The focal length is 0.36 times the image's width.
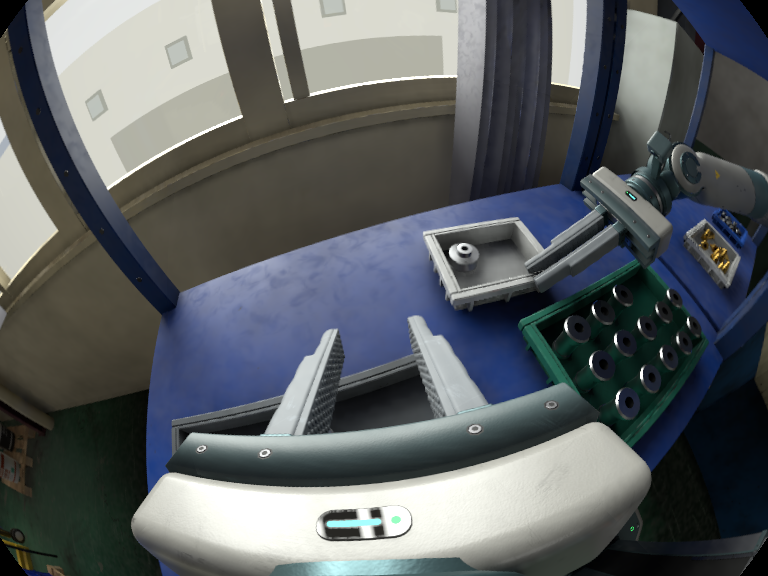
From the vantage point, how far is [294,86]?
2.040 ft

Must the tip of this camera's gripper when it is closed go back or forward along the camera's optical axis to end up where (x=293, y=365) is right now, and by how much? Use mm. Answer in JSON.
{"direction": "forward", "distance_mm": 85}

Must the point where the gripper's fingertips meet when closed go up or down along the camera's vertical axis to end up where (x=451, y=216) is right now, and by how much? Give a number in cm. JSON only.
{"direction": "up", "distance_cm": 15.5}

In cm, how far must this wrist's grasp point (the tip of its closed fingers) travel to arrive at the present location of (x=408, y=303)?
13.1

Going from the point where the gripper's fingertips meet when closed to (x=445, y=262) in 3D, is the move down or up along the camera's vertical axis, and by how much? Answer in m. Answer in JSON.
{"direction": "up", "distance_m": 0.067}

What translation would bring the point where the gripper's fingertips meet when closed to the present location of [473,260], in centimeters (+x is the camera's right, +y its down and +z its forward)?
(12.0, -7.2, 13.3)

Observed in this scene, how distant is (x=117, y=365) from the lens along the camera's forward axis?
3.511 ft

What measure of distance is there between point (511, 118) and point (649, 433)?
816 millimetres

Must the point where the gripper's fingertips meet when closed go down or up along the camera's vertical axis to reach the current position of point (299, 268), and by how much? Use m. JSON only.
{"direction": "up", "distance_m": 0.066}

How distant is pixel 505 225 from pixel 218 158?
2.550ft

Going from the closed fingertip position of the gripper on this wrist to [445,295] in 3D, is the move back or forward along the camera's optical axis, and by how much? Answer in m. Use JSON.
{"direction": "forward", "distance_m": 0.127}

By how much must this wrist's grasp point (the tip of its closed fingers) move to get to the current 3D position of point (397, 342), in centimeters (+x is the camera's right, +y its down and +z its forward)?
(2.1, 2.2, 9.2)

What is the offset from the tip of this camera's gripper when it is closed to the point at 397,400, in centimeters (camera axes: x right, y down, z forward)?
(1.9, 7.1, 4.6)

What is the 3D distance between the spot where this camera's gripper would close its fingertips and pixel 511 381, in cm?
15.6

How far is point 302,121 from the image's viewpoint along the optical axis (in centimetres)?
70.6

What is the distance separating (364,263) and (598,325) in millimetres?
307

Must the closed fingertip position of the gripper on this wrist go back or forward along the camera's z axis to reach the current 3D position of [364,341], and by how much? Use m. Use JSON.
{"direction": "forward", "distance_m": 0.097}

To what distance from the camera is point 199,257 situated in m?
0.877

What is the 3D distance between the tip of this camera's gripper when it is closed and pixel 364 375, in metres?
0.060

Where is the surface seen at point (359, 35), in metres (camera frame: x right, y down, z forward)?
(-0.576, -5.936, 4.551)
